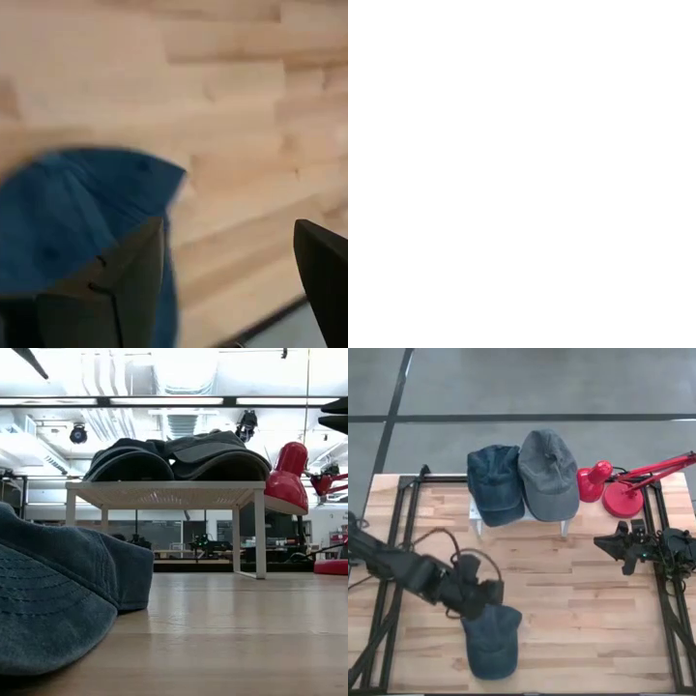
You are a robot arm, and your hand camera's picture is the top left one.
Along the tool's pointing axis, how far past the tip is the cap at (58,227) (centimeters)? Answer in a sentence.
Along the tool axis, the cap at (58,227) sits beyond the tool tip by 12.1cm.
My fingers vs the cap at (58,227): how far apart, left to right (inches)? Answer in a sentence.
The left/right displacement of the cap at (58,227) relative to the tool tip is 5.0in left.
